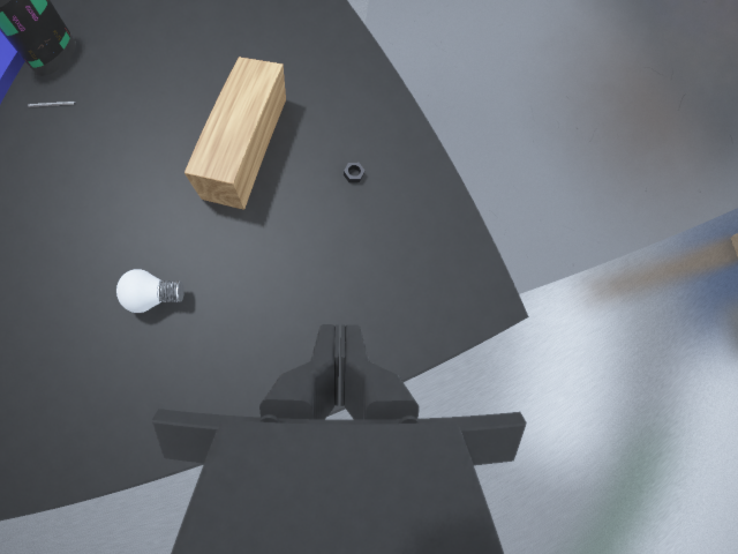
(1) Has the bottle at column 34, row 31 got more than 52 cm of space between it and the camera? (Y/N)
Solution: N
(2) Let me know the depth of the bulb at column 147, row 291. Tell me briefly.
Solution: 22.0 cm or so.
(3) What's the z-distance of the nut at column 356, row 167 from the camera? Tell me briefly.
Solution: The camera is 27.7 cm from the nut at column 356, row 167.
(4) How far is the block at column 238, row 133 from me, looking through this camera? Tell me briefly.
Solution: Approximately 22.9 cm.
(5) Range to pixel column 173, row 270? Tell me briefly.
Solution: Its depth is about 24.8 cm.
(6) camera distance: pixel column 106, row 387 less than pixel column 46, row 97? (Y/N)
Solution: Y
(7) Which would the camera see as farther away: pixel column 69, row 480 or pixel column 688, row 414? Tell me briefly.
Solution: pixel column 688, row 414
